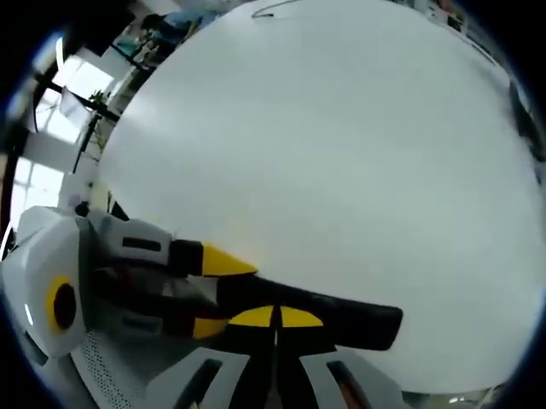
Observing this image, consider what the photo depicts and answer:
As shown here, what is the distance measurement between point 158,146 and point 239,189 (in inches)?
7.76

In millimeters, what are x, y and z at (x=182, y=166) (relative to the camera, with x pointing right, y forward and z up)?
(-116, 202, 67)

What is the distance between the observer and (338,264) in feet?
0.427

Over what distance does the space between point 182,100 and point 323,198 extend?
306 millimetres

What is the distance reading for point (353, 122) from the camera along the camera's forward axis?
14.4cm

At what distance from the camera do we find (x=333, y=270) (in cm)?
13.1

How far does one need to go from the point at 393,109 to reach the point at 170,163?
0.283 m

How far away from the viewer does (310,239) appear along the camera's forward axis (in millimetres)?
140

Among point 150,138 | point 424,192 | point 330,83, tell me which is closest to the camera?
point 424,192

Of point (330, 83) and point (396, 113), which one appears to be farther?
point (330, 83)

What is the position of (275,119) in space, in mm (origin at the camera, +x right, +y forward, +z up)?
(2, 170, 106)

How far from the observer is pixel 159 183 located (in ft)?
0.697

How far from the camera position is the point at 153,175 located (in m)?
0.223

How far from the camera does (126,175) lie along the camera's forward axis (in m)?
0.265

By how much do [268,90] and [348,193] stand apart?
0.162 metres

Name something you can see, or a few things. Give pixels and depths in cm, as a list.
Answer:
- white table (341,145): 14.4 cm
- remote control (350,311): 10.8 cm

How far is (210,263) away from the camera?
0.114 meters

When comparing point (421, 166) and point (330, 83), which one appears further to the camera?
point (330, 83)
